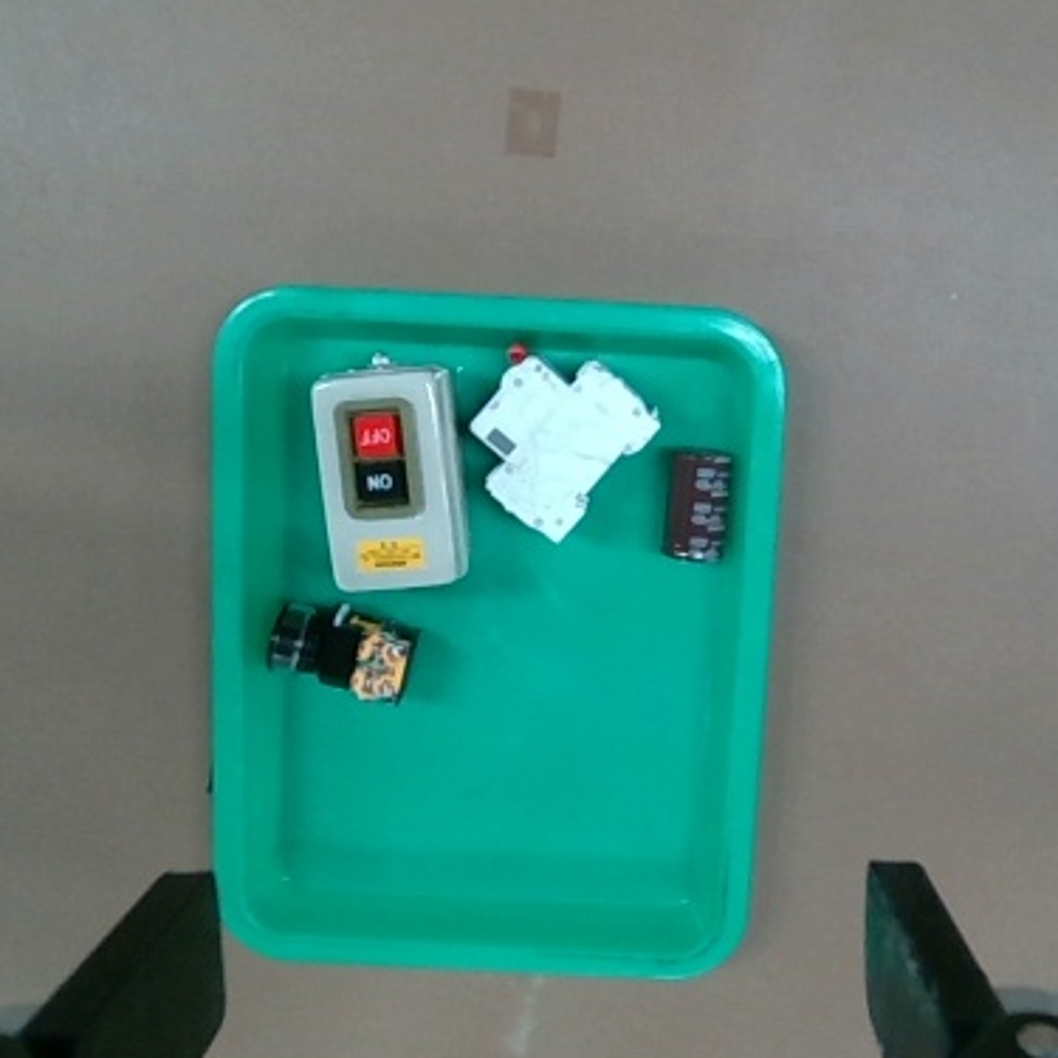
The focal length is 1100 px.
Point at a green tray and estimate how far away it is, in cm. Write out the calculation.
Pixel: (548, 808)
Endpoints: (469, 965), (504, 298)
Span in pixels = √((504 − 469)² + (965 − 298)²) = 668 px
True span ≈ 33.0 cm
Depth = focal length × true span ÷ span in pixels = 1100 × 33.0 ÷ 668 = 54.3 cm
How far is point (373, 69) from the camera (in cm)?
50.5
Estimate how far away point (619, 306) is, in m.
0.501
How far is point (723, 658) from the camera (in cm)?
53.3
